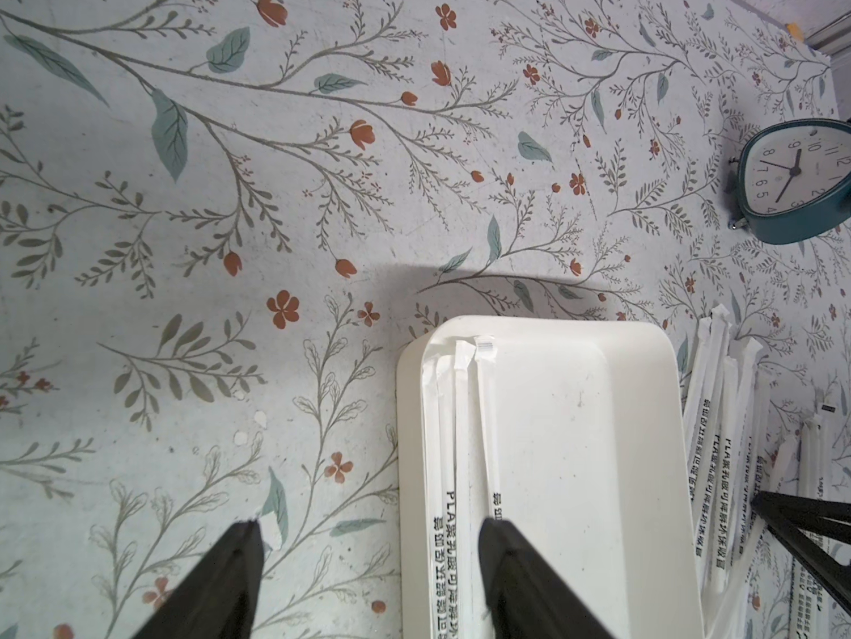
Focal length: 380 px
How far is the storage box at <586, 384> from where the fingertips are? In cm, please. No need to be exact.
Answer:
~21 cm
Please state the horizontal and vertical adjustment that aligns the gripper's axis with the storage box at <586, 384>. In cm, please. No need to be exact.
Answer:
13 cm right; 6 cm down
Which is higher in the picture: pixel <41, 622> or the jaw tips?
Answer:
the jaw tips
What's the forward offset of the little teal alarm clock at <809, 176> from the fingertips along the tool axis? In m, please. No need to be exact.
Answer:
~0.27 m
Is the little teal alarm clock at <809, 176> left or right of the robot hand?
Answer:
right
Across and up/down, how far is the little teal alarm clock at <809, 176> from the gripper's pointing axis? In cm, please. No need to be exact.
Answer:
35 cm right; 5 cm up
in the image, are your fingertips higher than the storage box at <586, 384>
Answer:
no
